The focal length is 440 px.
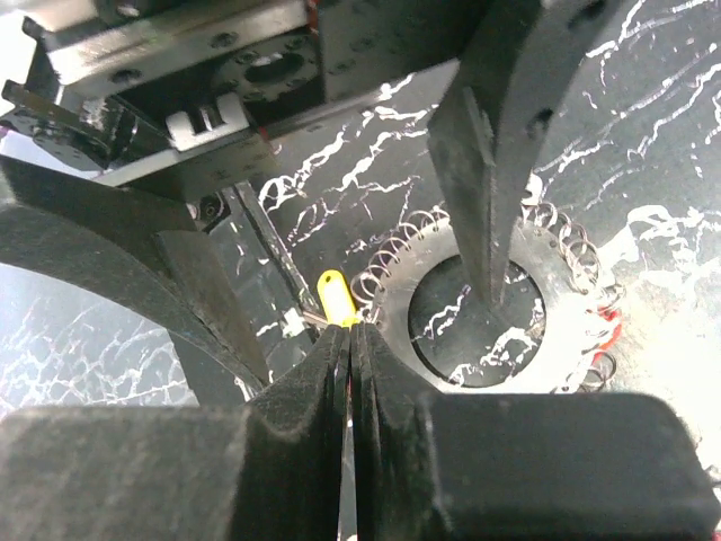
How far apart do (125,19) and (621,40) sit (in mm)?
311

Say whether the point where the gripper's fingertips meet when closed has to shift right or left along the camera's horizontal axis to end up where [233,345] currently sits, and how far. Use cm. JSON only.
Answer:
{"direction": "left", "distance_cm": 3.5}

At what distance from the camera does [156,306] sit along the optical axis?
12.4cm

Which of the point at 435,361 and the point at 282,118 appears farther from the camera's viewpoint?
the point at 435,361

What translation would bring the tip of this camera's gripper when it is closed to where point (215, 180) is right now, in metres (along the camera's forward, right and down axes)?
(0.002, -0.042, -0.049)

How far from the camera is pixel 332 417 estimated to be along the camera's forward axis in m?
0.095

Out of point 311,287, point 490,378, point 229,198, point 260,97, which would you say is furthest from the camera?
point 229,198

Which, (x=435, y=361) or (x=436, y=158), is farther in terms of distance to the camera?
(x=435, y=361)

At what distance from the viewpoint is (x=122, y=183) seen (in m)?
0.122

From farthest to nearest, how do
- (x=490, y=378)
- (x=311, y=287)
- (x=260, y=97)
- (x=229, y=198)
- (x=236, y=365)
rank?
(x=229, y=198)
(x=311, y=287)
(x=490, y=378)
(x=236, y=365)
(x=260, y=97)

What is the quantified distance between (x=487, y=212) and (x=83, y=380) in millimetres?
443

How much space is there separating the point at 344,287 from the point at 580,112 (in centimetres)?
19.5

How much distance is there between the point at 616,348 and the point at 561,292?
4.3 centimetres

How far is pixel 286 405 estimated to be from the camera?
0.260ft

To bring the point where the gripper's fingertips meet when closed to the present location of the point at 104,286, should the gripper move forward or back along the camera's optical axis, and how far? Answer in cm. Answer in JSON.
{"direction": "back", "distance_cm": 3.8}

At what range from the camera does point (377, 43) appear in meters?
0.096

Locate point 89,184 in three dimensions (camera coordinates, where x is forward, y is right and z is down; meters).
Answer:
(0.101, -0.062, -0.021)

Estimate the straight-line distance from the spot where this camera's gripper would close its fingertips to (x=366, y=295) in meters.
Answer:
0.170

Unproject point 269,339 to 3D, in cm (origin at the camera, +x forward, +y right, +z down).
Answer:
(35.1, -7.2, 5.1)

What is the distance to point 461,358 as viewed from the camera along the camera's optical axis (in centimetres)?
28.3

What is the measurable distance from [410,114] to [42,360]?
448mm

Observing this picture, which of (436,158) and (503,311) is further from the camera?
(503,311)

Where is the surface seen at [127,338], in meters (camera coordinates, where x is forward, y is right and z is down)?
(0.413, -0.219, 0.060)

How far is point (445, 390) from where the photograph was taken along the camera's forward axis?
87 millimetres

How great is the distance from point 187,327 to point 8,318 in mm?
513

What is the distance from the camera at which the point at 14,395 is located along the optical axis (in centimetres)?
47.1

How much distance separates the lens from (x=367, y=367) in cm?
10.4
